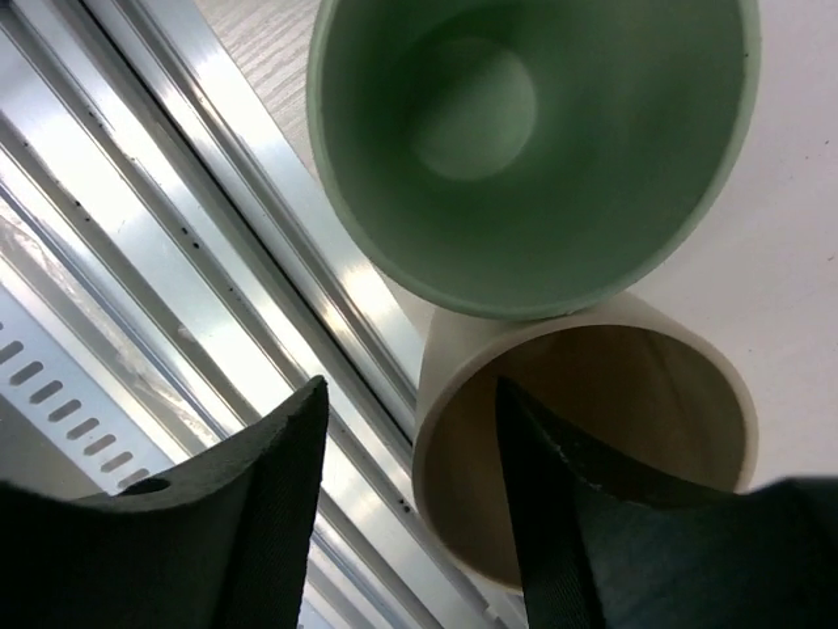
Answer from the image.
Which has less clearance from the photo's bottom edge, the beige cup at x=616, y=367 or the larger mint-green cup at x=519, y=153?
the beige cup
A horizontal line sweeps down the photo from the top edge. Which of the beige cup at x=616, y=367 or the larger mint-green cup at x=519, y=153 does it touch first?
the larger mint-green cup
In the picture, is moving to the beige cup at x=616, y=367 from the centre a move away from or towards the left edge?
away from
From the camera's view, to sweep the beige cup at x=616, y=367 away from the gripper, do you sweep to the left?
no
